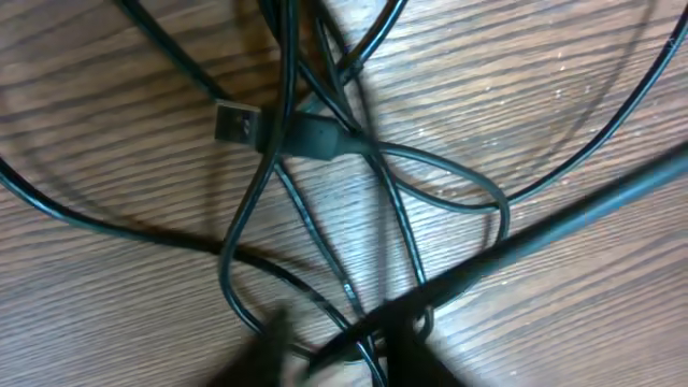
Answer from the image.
The camera sees the spot at pixel (59, 31) at a depth of 4.3 in.
Along the camera's viewing axis, the spot at pixel (26, 41) is 4.3 in out.
As the crow flies, the spot at pixel (26, 41) to the spot at pixel (59, 31) is 0.4 in.
The camera is separated from the spot at pixel (46, 104) by 4.7 in.
Depth-wise, the spot at pixel (215, 269) exceeds the spot at pixel (114, 88) by 1.6 in.
The direct distance between the spot at pixel (215, 269) and the spot at pixel (197, 345) works out to 2.0 in.
The distance between the lens and the spot at pixel (197, 345) is 7.0 in.
